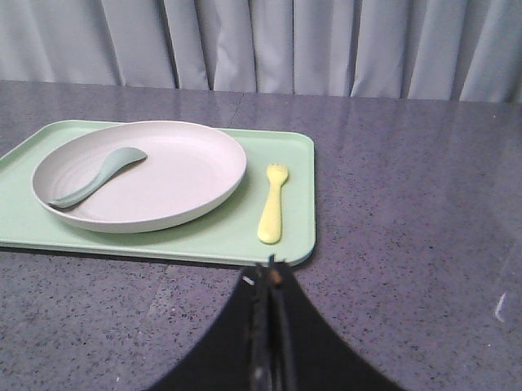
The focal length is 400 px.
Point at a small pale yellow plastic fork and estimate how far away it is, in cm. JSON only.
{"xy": [269, 228], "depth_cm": 38.6}
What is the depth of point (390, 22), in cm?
66.8
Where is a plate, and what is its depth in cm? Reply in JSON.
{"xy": [192, 169], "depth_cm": 48.5}
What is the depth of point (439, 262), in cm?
36.1
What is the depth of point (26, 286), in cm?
33.5
